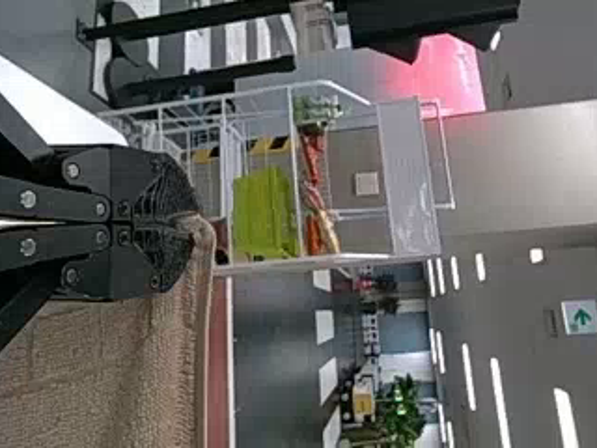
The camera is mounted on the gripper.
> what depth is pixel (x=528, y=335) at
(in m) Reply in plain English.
Pixel (x=528, y=335) has a depth from the camera of 4.20 m.
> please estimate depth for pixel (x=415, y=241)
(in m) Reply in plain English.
The depth of pixel (x=415, y=241) is 1.65 m.
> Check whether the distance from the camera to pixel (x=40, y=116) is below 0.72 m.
Yep
